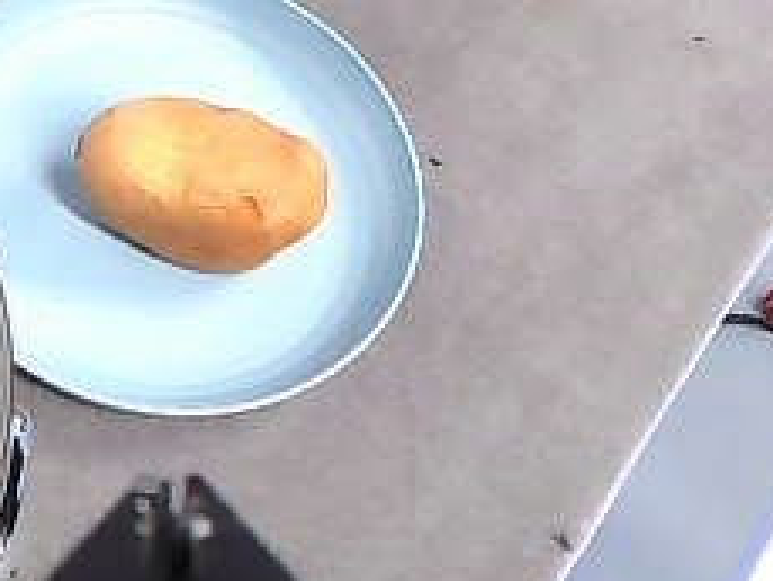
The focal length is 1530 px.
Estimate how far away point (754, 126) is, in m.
0.668
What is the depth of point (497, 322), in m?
0.599
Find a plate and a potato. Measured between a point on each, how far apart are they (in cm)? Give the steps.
Plate: at (133, 332), depth ≈ 56.7 cm
Potato: at (194, 180), depth ≈ 54.5 cm
Offset across the image ≈ 6.0 cm
Depth offset = 56.7 - 54.5 = 2.2 cm
Straight-line distance = √(offset across the image² + depth offset²) = √(6.0² + 2.2²) = 6.4 cm
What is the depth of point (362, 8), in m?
0.668
